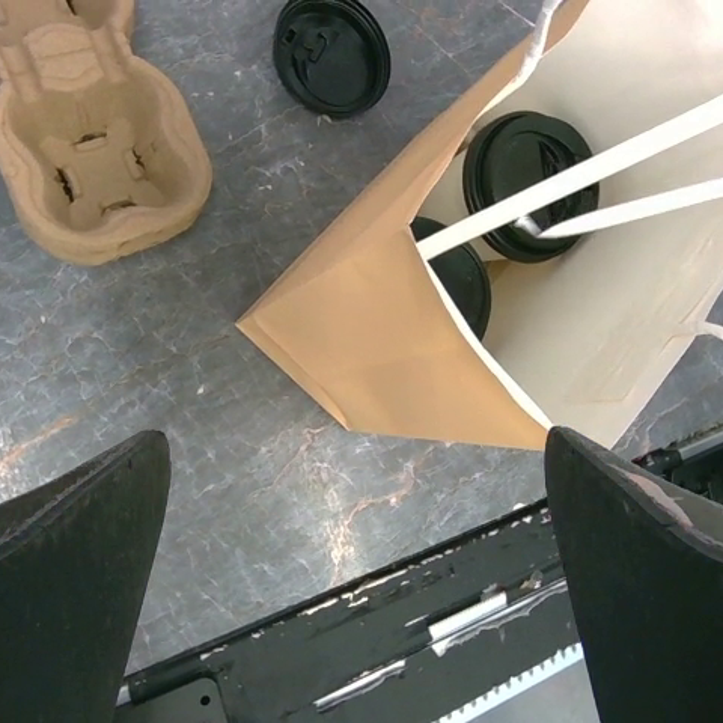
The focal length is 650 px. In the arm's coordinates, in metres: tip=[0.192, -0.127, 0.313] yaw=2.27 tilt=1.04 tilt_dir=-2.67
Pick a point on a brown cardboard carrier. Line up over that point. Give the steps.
Brown cardboard carrier: at (101, 158)
Spot straight below the gripper: (195, 441)
Error right in the picture ≈ -0.063 m
Error up in the picture ≈ 0.172 m
Picture right, in the arm's axes = (cos(yaw), sin(yaw)) = (cos(2.27), sin(2.27)) = (-0.644, 0.765)
Picture up, in the arm's axes = (-sin(yaw), cos(yaw)) = (-0.765, -0.644)
Move = error right × picture right + error up × picture up = -0.063 × (-0.644, 0.765) + 0.172 × (-0.765, -0.644) = (-0.091, -0.159) m
Goal = tip + move = (0.192, -0.127) + (-0.091, -0.159) = (0.101, -0.286) m
Length of the move = √((-0.091)² + (-0.159)²) = 0.183 m
Already lined up (within 0.02 m)? 0.183 ≥ 0.02, so no
